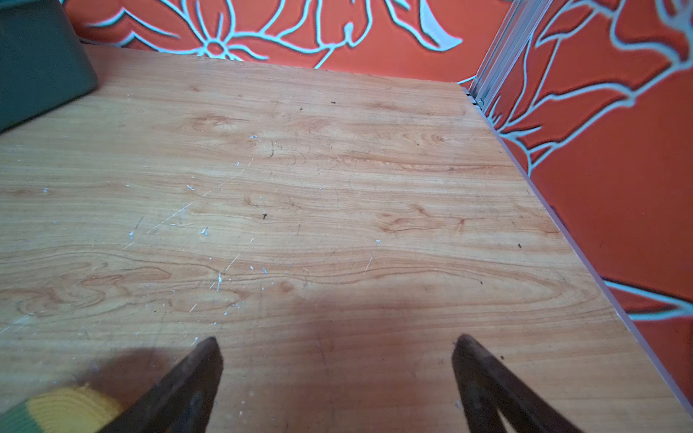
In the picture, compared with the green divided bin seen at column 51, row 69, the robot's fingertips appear lower.
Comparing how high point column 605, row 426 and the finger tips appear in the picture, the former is lower.
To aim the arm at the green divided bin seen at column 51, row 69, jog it 28.3 centimetres to the left and 9.5 centimetres up.
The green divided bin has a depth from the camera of 24.1 centimetres.
